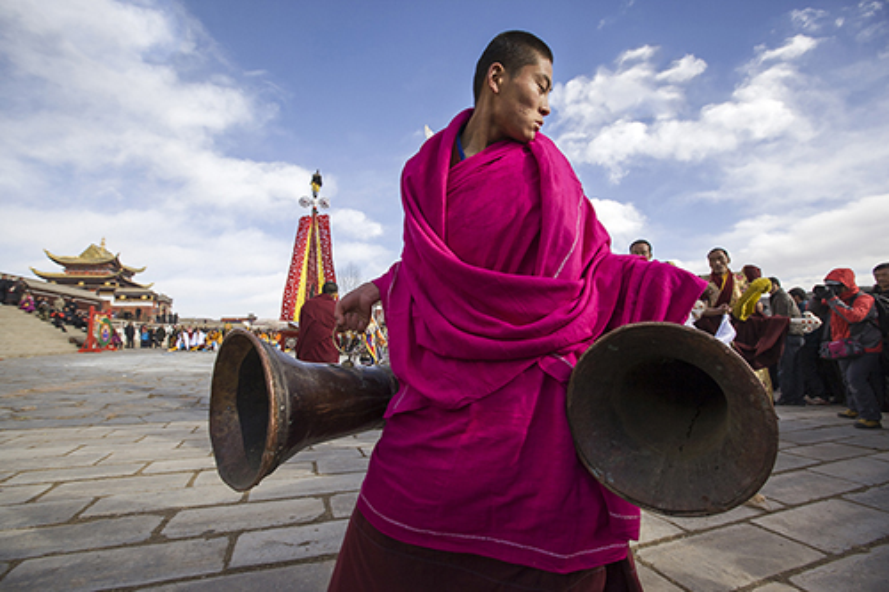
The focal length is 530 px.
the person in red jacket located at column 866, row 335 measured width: 0.43m
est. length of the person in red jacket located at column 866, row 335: 1.45m
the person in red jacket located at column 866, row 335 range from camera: 4.66m
